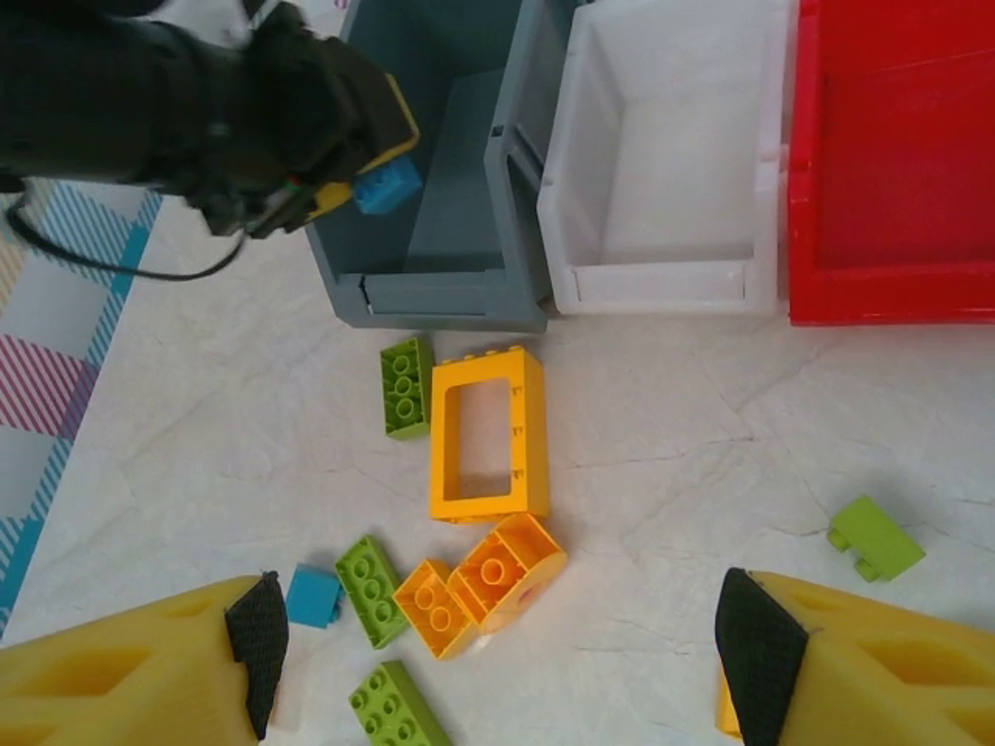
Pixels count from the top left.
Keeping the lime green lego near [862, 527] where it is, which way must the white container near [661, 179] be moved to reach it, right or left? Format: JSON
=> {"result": "right"}
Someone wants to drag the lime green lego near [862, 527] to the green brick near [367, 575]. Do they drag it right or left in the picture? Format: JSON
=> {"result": "left"}
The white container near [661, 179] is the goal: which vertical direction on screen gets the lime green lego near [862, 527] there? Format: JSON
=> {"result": "up"}
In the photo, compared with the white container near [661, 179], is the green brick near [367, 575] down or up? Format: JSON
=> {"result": "down"}
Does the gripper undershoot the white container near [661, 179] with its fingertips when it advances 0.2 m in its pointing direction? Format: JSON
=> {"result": true}
